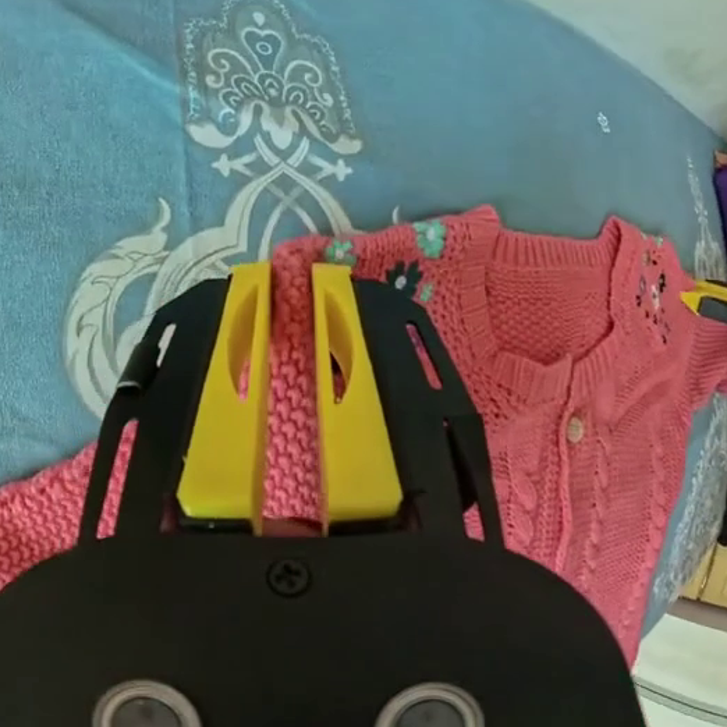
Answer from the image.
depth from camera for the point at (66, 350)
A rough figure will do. 16 cm
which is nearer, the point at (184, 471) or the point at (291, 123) the point at (184, 471)
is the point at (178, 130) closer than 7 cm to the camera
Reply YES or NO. NO
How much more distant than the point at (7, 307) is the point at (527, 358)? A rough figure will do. 14 cm
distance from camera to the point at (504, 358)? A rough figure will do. 27 cm
